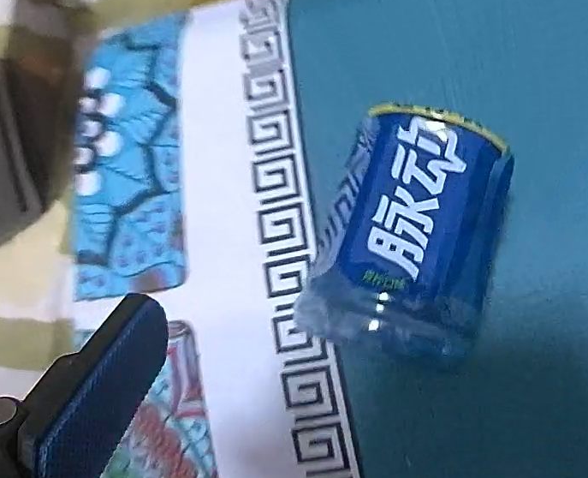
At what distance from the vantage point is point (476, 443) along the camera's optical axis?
200 mm

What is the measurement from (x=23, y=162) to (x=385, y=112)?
508 millimetres

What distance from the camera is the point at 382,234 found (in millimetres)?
168

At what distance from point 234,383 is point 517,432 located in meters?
0.123

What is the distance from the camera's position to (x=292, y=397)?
22.3 cm

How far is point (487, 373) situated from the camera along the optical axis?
206 mm

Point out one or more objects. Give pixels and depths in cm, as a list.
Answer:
- teal cloth (567,439): 18.9 cm

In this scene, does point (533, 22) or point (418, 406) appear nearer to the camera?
point (418, 406)

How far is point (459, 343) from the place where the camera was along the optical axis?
8.33 inches

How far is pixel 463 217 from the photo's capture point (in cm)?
16.8

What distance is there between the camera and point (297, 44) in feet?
0.874

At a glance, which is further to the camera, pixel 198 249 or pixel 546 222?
pixel 198 249

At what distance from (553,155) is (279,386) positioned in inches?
6.37

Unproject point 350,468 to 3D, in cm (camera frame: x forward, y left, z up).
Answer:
(21.0, -2.0, -9.8)

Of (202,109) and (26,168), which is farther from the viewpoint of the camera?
(26,168)

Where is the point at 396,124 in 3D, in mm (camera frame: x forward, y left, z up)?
(176, -35, 39)

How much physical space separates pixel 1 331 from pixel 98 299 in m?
0.356

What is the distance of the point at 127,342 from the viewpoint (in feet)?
0.339
